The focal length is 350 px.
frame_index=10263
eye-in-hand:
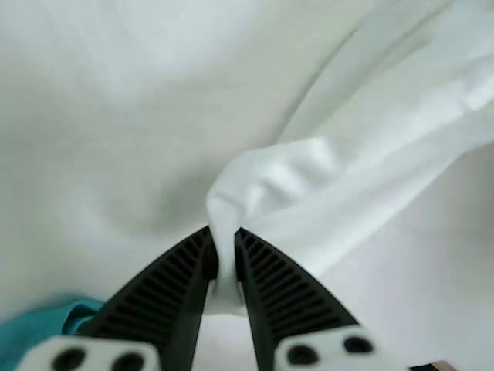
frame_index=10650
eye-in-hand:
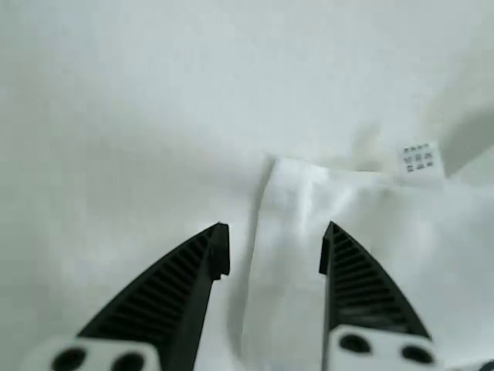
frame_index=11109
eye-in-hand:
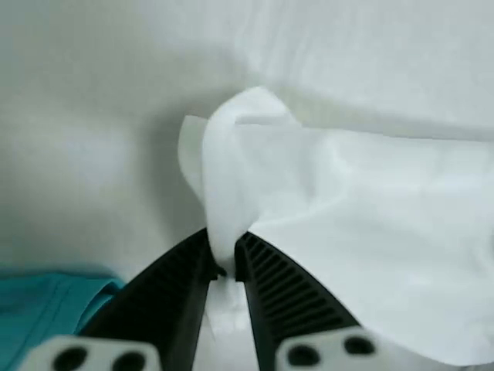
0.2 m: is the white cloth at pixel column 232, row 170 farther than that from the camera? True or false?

False.

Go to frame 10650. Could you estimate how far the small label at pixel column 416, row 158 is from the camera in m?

0.146

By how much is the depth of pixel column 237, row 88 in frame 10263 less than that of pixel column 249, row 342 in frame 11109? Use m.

0.082

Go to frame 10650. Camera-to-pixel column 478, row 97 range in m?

0.141

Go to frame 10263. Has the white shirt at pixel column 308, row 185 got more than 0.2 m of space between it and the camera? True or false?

False.

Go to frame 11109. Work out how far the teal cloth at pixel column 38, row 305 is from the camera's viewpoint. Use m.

0.184

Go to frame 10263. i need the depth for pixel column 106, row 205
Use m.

0.158

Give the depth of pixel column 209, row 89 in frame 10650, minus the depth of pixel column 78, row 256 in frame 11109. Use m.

-0.037

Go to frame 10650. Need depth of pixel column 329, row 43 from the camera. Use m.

0.141

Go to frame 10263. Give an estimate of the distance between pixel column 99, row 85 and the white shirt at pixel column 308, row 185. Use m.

0.089

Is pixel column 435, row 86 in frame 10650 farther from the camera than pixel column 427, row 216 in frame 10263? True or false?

False.

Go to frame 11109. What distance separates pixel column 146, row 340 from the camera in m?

0.081

